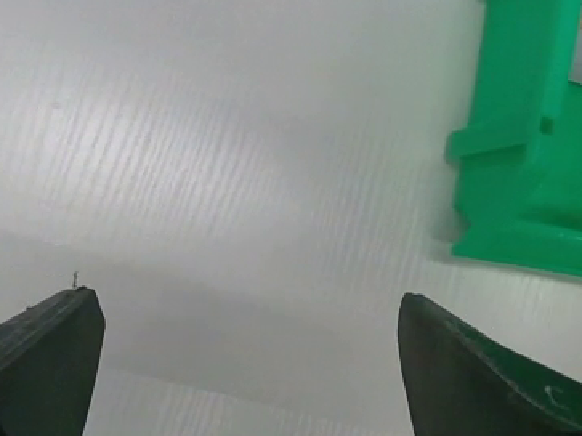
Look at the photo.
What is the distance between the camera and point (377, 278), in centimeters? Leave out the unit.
32

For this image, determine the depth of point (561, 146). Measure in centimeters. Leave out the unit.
34

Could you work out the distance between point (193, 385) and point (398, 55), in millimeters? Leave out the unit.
194

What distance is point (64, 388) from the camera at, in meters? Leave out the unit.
0.12

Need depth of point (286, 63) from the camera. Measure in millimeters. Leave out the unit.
311

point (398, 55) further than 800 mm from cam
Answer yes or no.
No.

